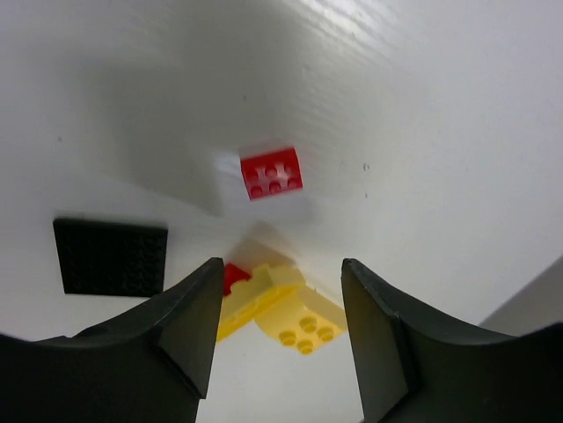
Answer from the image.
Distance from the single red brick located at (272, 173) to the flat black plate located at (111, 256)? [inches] 3.5 inches
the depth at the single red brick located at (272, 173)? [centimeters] 14.3 centimeters
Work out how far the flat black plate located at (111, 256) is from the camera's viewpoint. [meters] 0.164 meters
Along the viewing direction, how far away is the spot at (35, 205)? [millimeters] 145 millimeters
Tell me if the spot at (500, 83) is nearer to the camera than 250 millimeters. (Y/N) Y
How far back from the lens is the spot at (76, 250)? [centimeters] 15.9 centimeters
